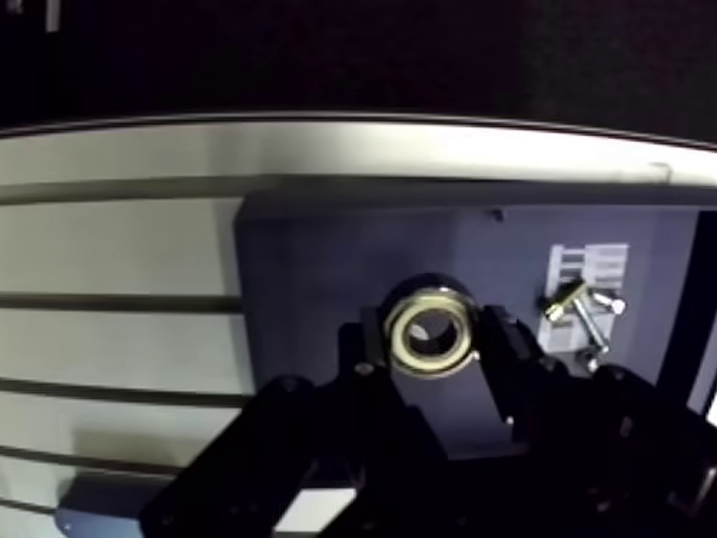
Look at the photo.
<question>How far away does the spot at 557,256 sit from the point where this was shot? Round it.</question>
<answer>21 cm</answer>
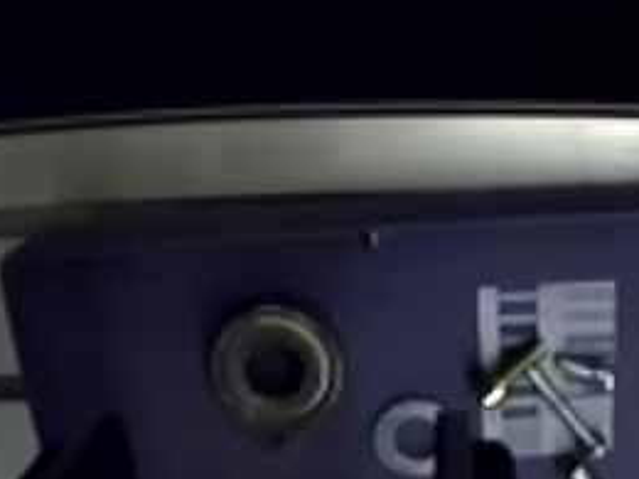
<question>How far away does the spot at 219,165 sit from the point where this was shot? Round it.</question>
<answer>24 cm</answer>
